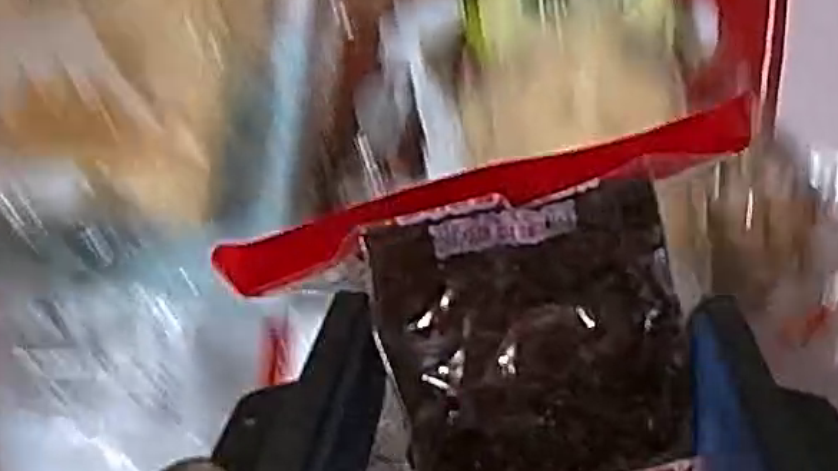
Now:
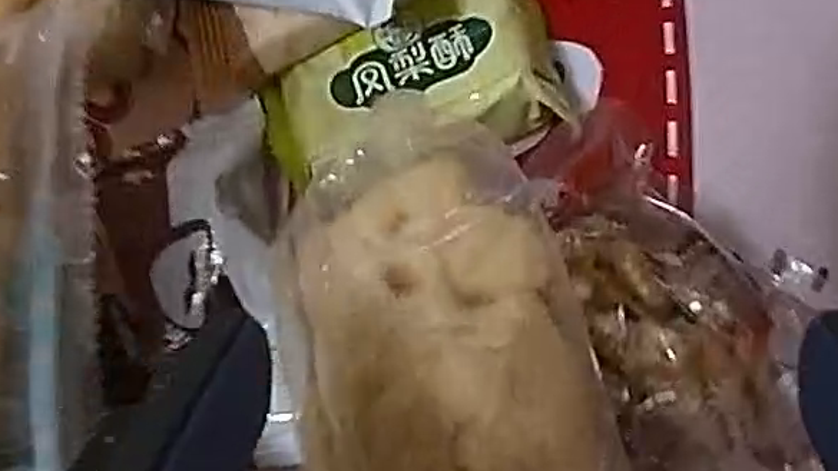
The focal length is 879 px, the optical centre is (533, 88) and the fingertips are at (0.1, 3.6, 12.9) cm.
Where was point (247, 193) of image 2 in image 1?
[440, 58]
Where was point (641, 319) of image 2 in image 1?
[727, 184]
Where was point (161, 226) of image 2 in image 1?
[370, 66]
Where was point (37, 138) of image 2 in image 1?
out of view
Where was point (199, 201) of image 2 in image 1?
[406, 54]
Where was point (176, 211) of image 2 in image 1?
[385, 58]
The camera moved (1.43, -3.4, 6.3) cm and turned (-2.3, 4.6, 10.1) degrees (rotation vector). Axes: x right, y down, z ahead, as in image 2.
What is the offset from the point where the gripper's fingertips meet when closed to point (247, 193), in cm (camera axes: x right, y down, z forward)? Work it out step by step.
Match in image 1: (440, 58)
Lens distortion: small
Corrected for the turn = (440, 58) rotated by (2.3, -4.6, -10.1) degrees = (361, 45)
Shift in y = 45 - 193 = -148 px
Pixels from centre = 45 - 88 = -43 px
Depth = (focal length × move down - pixels from centre × move ahead) / shift = (879 × (-3.4) - (-43) × 6.3) / (-148) = (-2988.6 - (-270.9)) / (-148) = -2717.7 / (-148) = 18.4 cm
Right of the camera ≈ -6.3 cm
Down from the camera ≈ 2.3 cm
From the fingertips = (right, down, depth) - fingertips = (-6.3, 2.3, 18.4) - (0.1, 3.6, 12.9) = (-6.4, -1.3, 5.5) cm
Would the fingertips close on that exact spot? no
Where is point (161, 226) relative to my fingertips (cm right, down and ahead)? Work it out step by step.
Match in image 1: (370, 66)
Lens distortion: noticeable, but triangulation still works here
Corrected for the turn = (370, 66) rotated by (2.3, -4.6, -10.1) degrees = (291, 66)
Shift in y = 66 - 226 = -160 px
Pixels from centre = 66 - 88 = -22 px
Depth = (focal length × move down - pixels from centre × move ahead) / shift = (879 × (-3.4) - (-22) × 6.3) / (-160) = (-2988.6 - (-138.6)) / (-160) = -2850 / (-160) = 17.8 cm
Right of the camera ≈ -8.1 cm
Down from the camera ≈ 3.0 cm
From the fingertips = (right, down, depth) - fingertips = (-8.1, 3.0, 17.8) - (0.1, 3.6, 12.9) = (-8.2, -0.6, 4.9) cm
Would the fingertips close on that exact spot? no
